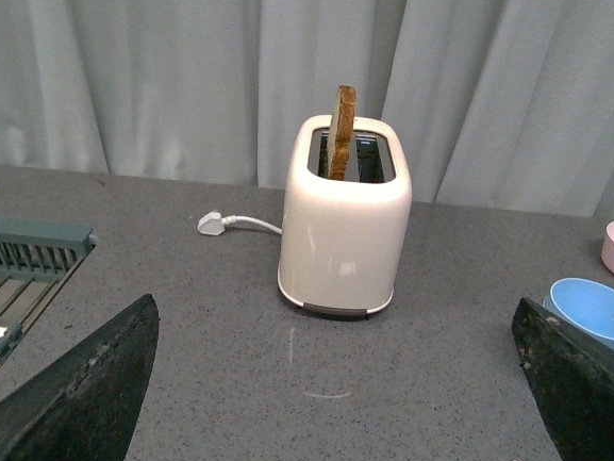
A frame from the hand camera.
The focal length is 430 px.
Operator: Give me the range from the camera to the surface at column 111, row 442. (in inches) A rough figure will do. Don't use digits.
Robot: three inches
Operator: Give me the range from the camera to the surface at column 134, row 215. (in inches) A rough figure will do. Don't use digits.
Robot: twenty-six inches
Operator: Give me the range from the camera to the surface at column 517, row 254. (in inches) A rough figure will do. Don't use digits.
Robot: twenty-five inches
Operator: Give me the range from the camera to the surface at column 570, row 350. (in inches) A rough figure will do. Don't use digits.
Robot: three inches
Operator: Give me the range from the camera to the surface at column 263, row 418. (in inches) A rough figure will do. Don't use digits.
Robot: fifteen inches
